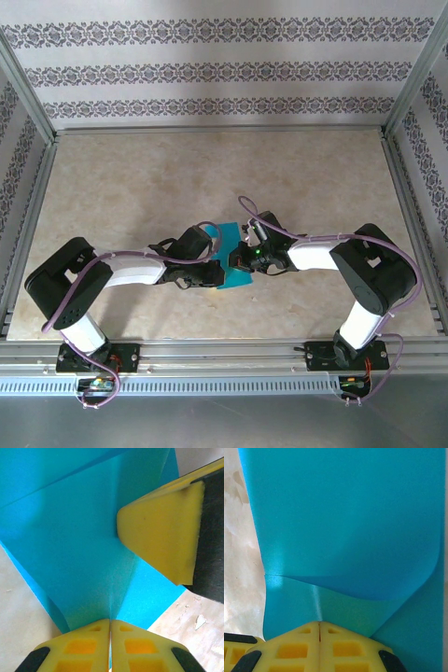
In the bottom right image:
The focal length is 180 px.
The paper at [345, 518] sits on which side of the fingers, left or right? right
